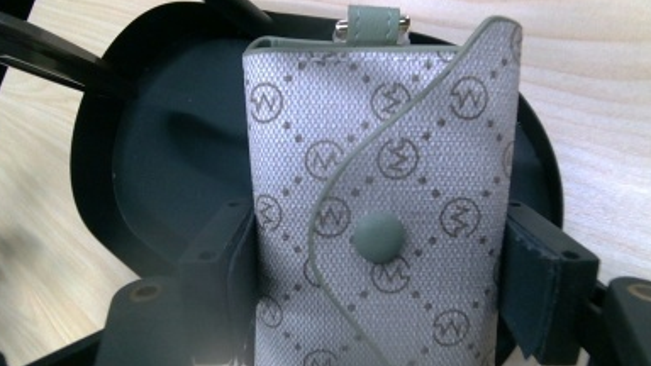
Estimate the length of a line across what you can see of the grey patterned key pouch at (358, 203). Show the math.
Physical size ≈ 4.9 cm
Edge pixels: (255, 203), (506, 203)
Size in pixels = 506 - 255 = 251 px
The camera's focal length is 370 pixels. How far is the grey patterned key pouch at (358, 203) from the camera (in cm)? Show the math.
Distance = focal length * physical size / size in pixels = 370 * 4.9 / 251 = 7.2 cm
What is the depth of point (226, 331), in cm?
6.7
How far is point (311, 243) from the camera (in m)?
0.071
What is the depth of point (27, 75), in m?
0.362
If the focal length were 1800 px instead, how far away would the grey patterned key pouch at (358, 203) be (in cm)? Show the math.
Distance = focal length * physical size / size in pixels = 1800 * 4.9 / 251 = 35.1 cm
